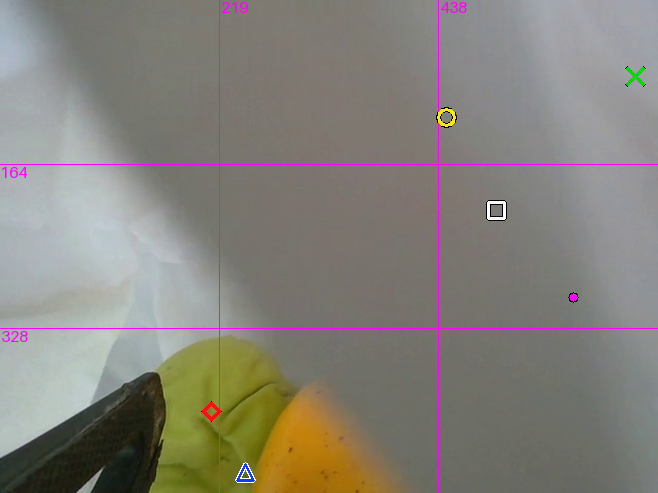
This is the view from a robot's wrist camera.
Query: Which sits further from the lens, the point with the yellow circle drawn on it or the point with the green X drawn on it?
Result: point with the yellow circle drawn on it
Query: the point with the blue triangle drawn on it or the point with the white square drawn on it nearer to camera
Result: point with the blue triangle drawn on it
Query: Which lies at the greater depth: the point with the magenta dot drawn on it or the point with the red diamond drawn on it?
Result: point with the magenta dot drawn on it
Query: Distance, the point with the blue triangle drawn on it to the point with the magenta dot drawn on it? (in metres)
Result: 0.14
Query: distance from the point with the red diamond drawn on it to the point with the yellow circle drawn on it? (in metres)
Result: 0.22
